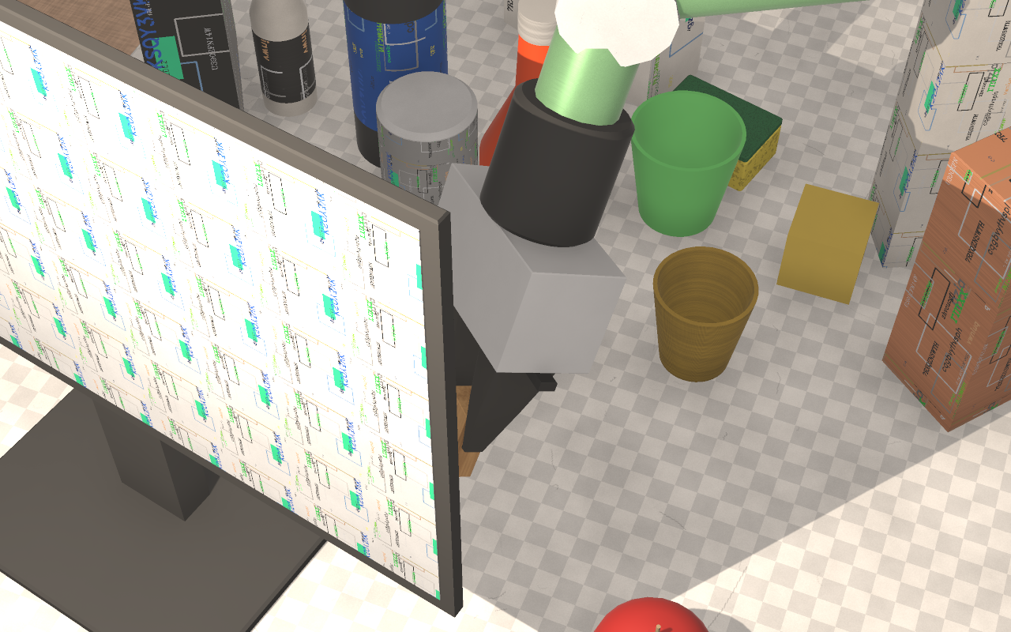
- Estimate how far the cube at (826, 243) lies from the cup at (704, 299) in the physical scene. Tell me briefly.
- About 96 mm, straight-line.
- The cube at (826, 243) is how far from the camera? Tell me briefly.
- Depth: 1056 mm.
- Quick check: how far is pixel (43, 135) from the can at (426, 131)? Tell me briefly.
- Roughly 401 mm in a straight line.
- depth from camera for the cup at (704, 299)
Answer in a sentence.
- It's roughly 1053 mm from the lens.
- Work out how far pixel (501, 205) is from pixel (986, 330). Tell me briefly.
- Estimated: 360 mm.
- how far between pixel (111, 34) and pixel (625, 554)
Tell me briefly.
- roughly 2010 mm
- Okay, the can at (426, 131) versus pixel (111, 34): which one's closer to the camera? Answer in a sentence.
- The can at (426, 131) is the nearer one.
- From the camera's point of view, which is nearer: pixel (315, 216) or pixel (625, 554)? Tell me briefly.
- Should be pixel (315, 216).
